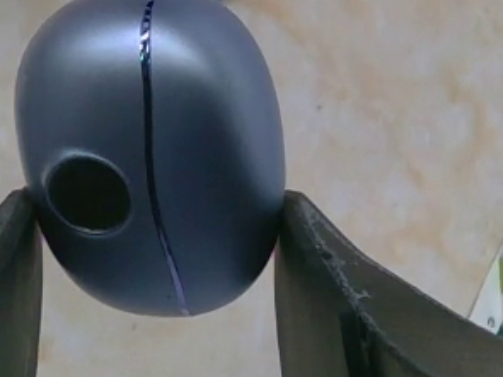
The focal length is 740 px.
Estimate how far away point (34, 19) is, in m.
0.343
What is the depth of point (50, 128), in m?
0.122
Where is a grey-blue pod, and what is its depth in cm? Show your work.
Location: (147, 115)
Edges: (23, 169), (282, 132)
Size in pixels = √((282 - 23)² + (169 - 132)²) = 262 px
Actual size ≈ 4.5 cm
Depth = focal length · actual size / size in pixels = 740 · 4.5 / 262 = 12.7 cm
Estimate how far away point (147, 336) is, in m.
0.335
